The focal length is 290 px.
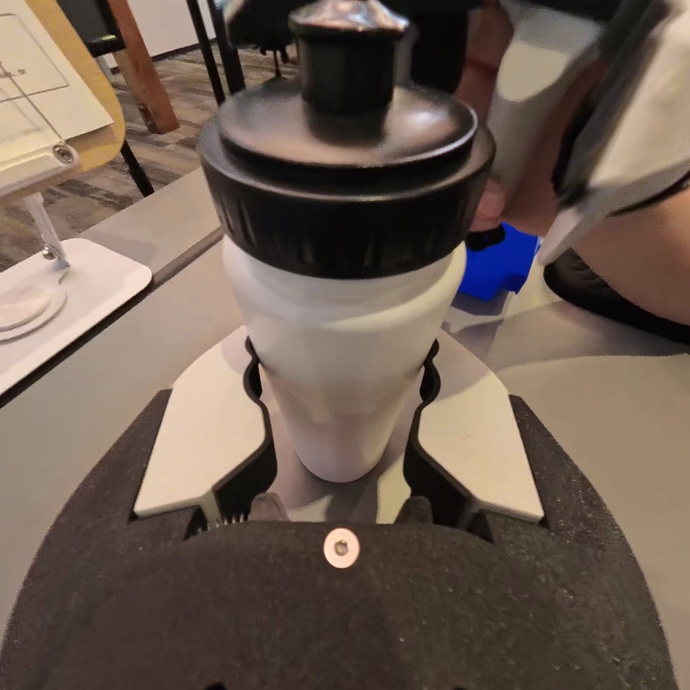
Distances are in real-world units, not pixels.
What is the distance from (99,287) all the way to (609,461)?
1.702ft

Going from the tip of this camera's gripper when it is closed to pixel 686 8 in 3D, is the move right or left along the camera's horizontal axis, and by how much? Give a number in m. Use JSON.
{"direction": "right", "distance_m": 0.060}

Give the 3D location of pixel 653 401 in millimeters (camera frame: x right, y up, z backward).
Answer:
(271, -50, -254)

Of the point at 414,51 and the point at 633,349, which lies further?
the point at 633,349

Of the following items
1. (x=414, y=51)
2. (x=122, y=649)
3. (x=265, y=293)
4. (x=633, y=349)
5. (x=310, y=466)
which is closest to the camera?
(x=122, y=649)

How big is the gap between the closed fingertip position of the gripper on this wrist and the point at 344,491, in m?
0.133

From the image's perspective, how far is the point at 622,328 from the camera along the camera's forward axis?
0.986 feet

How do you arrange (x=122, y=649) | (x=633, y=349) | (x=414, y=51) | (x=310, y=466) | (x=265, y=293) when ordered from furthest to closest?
1. (x=633, y=349)
2. (x=310, y=466)
3. (x=414, y=51)
4. (x=265, y=293)
5. (x=122, y=649)

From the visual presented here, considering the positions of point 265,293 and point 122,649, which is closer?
point 122,649

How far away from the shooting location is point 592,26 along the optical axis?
0.248 ft

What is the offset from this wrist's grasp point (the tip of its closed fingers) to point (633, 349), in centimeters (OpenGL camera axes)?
(28.5, -1.3, -14.1)

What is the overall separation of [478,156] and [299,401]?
0.088m

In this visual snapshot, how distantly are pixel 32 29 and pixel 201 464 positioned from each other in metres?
0.348

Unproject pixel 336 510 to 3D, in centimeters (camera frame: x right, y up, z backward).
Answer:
(-0.6, -11.7, -20.4)

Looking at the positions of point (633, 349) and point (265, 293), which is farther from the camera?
point (633, 349)

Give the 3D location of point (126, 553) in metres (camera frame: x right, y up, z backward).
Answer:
(-0.039, -0.037, -0.051)

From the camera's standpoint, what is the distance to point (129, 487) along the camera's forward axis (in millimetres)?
62

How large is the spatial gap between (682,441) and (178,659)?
0.354 metres

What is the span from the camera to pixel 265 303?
70 mm

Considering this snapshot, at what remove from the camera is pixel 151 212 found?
0.426 m

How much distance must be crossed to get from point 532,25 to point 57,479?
13.88 inches

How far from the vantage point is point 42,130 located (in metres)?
0.216

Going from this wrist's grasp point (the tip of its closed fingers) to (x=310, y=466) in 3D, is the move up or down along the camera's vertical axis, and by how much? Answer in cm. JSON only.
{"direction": "down", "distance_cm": 8.4}

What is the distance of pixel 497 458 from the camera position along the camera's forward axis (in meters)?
0.070

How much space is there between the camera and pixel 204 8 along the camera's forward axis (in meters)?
3.677

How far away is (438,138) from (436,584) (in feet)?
0.245

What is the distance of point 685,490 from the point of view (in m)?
0.213
